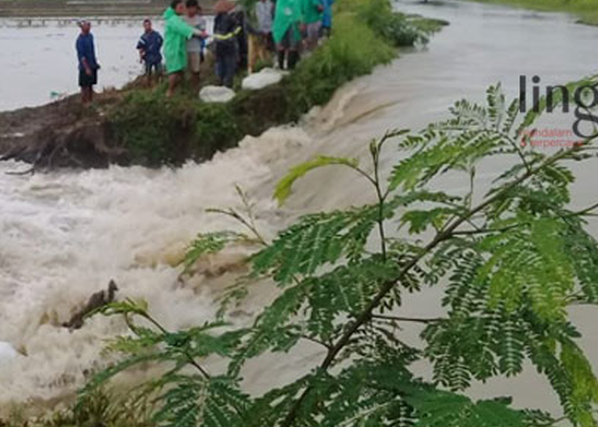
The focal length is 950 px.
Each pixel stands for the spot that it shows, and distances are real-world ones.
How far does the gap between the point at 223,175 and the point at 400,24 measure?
1302 centimetres

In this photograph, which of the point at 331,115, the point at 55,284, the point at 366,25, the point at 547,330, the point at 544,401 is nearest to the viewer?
the point at 547,330

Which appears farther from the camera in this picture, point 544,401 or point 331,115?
point 331,115

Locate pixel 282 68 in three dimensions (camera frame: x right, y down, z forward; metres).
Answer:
(-0.30, -2.68, 17.46)

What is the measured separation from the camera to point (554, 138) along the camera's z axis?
10075 mm

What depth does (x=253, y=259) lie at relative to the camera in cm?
213

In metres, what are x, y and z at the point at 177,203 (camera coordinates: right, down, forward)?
(-1.55, -0.13, 12.11)

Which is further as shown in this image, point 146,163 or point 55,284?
point 146,163

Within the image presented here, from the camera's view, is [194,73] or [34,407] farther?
[194,73]

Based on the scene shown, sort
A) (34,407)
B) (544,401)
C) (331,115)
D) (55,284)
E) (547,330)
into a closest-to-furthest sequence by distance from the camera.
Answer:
(547,330) → (544,401) → (34,407) → (55,284) → (331,115)

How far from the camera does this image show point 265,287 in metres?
7.39

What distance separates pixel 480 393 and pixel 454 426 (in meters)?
2.91

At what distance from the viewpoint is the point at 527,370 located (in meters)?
4.81

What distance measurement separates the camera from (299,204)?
10.8 meters

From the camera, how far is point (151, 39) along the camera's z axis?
69.1ft

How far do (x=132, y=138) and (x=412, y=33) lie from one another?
10935 millimetres

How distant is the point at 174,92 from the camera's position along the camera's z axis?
1727 cm

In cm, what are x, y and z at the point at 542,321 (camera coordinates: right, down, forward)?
(47, 21, 191)

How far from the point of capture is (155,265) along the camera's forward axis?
9336 mm

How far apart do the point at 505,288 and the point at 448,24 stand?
124ft

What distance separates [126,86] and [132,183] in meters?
7.37

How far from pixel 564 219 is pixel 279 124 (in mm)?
14017

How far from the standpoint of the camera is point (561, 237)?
6.10 feet
